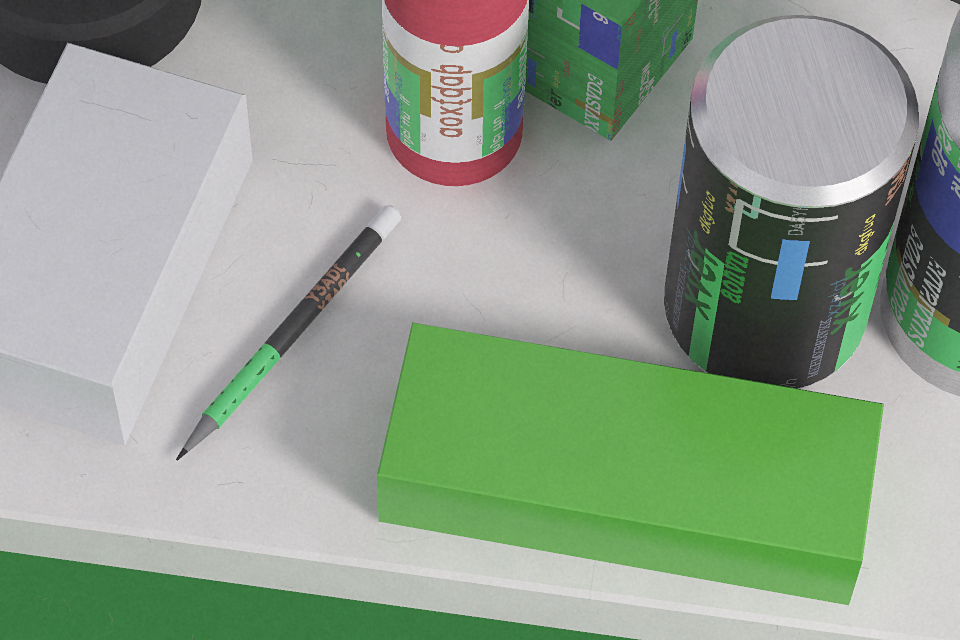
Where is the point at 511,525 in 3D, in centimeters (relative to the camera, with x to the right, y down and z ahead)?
(1.0, 6.3, 88.4)

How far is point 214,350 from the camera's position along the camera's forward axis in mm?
929

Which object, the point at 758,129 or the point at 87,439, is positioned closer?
the point at 758,129

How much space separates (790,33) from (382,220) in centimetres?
16.7

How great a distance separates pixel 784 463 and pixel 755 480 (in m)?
0.011

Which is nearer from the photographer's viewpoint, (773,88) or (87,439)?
(773,88)

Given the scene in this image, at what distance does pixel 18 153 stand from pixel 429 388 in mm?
153

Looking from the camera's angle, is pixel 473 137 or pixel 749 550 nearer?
pixel 749 550

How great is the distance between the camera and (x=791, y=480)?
872 millimetres

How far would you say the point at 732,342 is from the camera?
2.945 ft

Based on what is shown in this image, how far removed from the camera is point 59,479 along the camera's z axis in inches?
35.69

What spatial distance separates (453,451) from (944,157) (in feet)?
0.562

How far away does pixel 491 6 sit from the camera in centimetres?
87.7

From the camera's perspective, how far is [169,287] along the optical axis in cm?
90.7

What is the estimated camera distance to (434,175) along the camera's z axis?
956mm

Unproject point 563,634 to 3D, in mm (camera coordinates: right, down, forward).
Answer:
(53, 200, 1839)

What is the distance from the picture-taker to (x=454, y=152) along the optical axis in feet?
3.091
